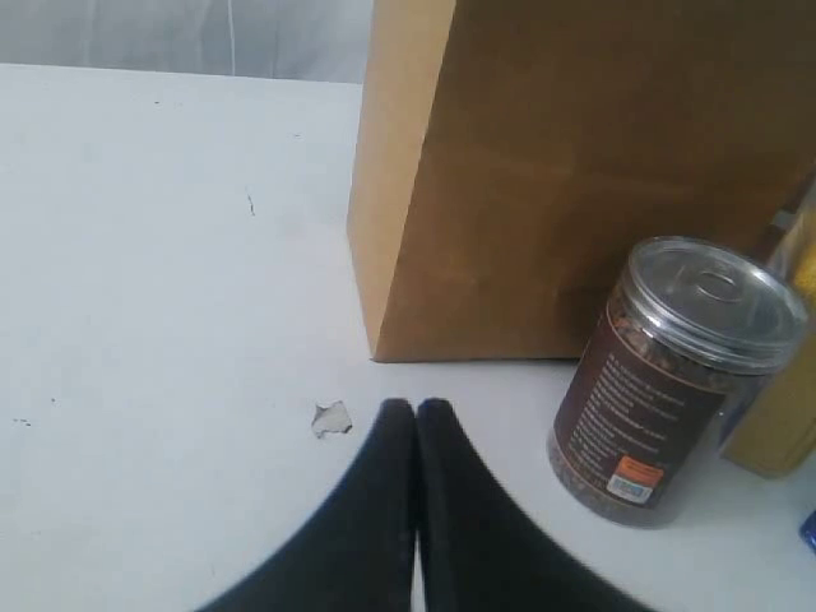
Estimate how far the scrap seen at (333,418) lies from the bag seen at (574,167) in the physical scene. 17.3 cm
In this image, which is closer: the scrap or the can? the can
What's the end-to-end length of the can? 13.7 cm
